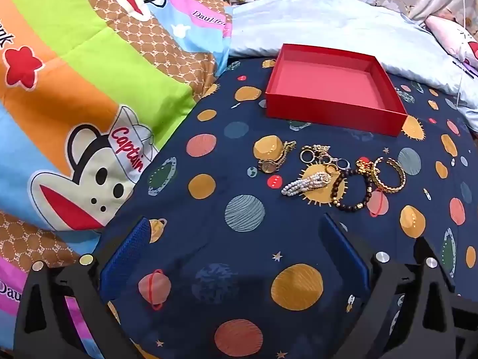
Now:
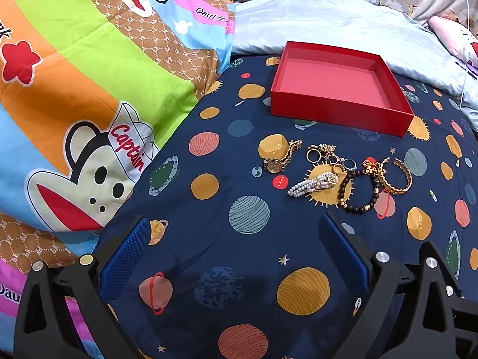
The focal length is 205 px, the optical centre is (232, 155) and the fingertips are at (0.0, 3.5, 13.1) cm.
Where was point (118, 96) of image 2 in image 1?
[117, 99]
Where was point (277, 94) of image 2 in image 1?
[273, 96]
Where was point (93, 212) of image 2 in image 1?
[94, 212]
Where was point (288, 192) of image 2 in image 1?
[281, 191]
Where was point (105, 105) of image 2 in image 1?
[105, 108]
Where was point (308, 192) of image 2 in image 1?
[301, 191]
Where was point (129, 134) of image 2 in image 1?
[129, 136]
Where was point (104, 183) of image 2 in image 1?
[105, 183]
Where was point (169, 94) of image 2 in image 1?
[167, 97]
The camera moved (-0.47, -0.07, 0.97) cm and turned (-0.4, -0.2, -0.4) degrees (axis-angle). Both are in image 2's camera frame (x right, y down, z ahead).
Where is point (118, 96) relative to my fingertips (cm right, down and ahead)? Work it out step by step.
In image 1: (117, 99)
Lens distortion: too large to triangulate
Depth ≈ 25.2 cm
Right of the camera ≈ -16.4 cm
Down from the camera ≈ -8.4 cm
From the fingertips = (right, down, depth) - fingertips = (-16.4, -8.4, 25.2) - (0.0, 3.5, 13.1) = (-16.4, -11.9, 12.1) cm
Would closing now pinch that exact spot? no
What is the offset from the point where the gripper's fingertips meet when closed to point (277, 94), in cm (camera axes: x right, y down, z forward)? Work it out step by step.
In image 1: (273, 96)
Lens distortion: small
With the camera's turn undone = (273, 96) rotated by (0.4, 0.2, 0.4) degrees = (274, 95)
Shift in x = 274 - 277 = -3 px, too small to triangulate
Depth ≈ 29.0 cm
Right of the camera ≈ 6.7 cm
Down from the camera ≈ -9.1 cm
From the fingertips = (right, down, depth) - fingertips = (6.7, -9.1, 29.0) - (0.0, 3.5, 13.1) = (6.7, -12.6, 15.9) cm
Would closing now pinch that exact spot? no
